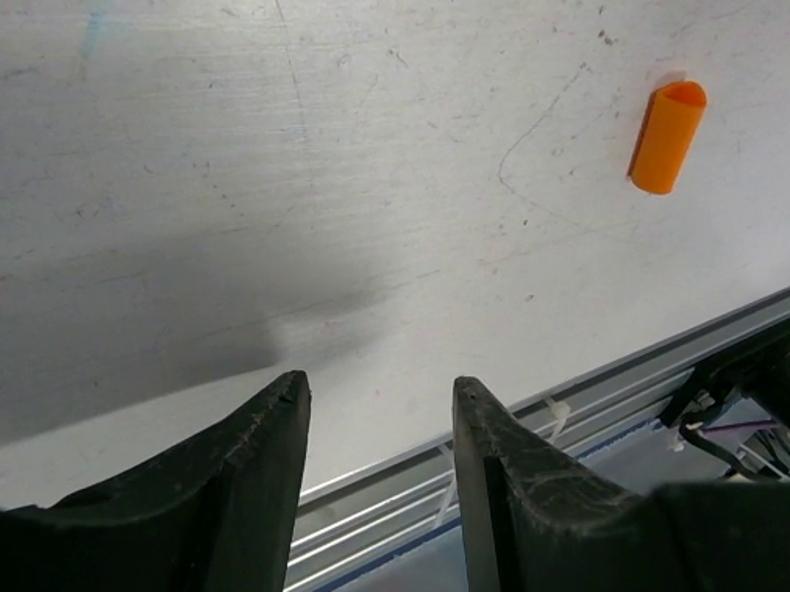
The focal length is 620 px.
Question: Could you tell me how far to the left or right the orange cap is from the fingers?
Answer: Right: 79 mm.

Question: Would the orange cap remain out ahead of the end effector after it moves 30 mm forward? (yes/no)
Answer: Yes.

